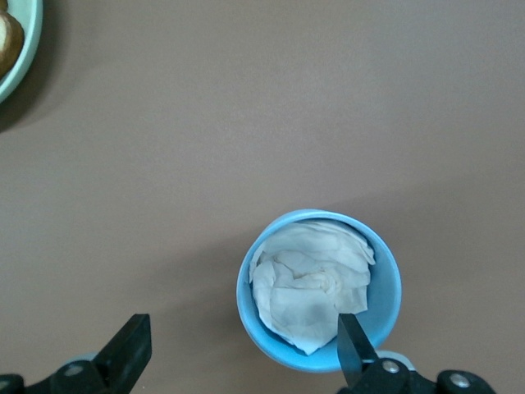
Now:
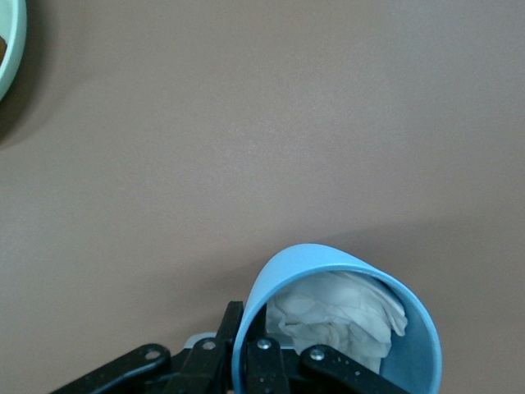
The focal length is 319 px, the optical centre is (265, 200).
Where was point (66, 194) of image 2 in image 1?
[81, 169]
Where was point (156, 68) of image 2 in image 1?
[163, 54]
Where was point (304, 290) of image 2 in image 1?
[298, 249]
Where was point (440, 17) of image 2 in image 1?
[422, 13]
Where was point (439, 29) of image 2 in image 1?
[420, 25]
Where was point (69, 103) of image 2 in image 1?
[82, 85]
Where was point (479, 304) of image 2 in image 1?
[445, 268]
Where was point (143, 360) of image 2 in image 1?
on the gripper
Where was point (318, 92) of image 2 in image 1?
[311, 79]
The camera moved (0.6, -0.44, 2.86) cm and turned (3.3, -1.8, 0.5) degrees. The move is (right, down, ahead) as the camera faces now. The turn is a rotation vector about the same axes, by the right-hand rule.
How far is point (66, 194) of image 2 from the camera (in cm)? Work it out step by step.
Match in image 1: (81, 169)
Lens distortion: small
Corrected for the turn = (81, 169) rotated by (-3.3, 1.8, -0.5) degrees = (95, 189)
Shift in x = 95 - 66 = 29 px
Pixels from centre = 95 - 265 = -170 px
Depth = (focal length * move right - pixels from centre * move ahead) / shift = (319 * 0.6 - (-170) * 2.86) / 29 = (191.4 - (-486.2)) / 29 = 677.6 / 29 = 23.4 cm
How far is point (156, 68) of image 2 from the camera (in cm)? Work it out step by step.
Match in image 1: (163, 54)
Lens distortion: small
Corrected for the turn = (163, 54) rotated by (-3.3, 1.8, -0.5) degrees = (175, 78)
Shift in x = 175 - 156 = 19 px
Pixels from centre = 175 - 265 = -90 px
Depth = (focal length * move right - pixels from centre * move ahead) / shift = (319 * 0.6 - (-90) * 2.86) / 19 = (191.4 - (-257.4)) / 19 = 448.8 / 19 = 23.6 cm
